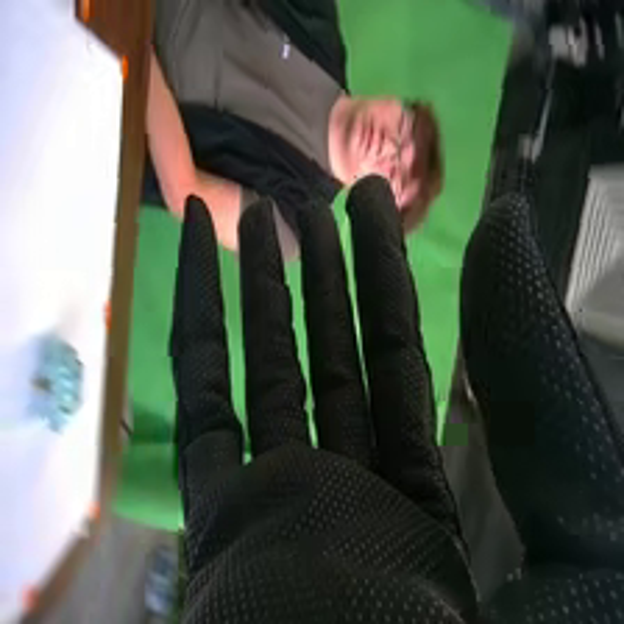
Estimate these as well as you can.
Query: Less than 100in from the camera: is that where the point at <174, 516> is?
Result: yes
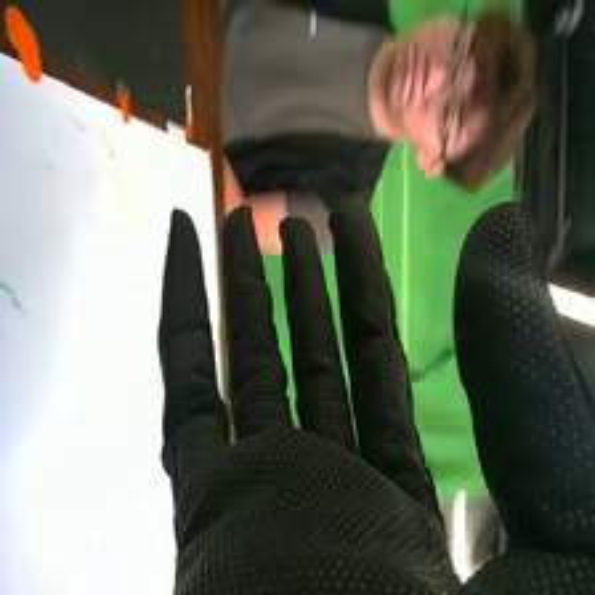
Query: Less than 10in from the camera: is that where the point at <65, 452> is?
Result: yes
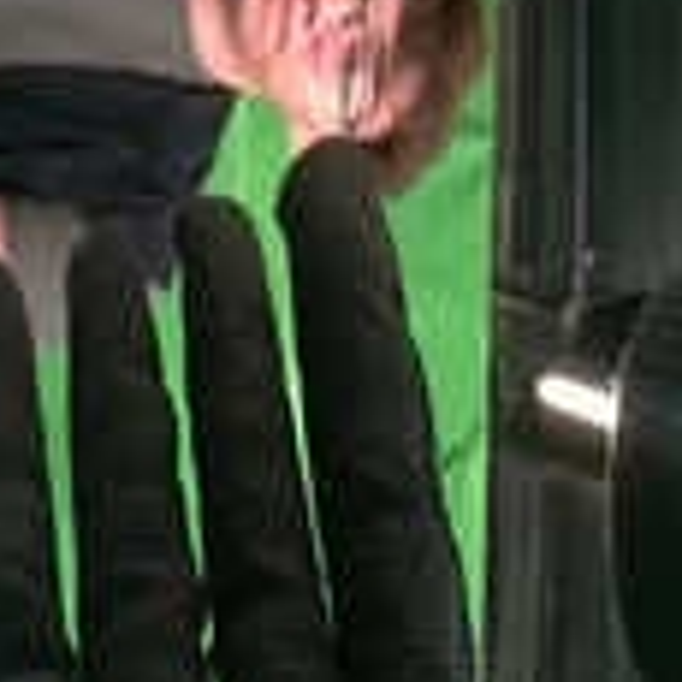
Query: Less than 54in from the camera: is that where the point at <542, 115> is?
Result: no
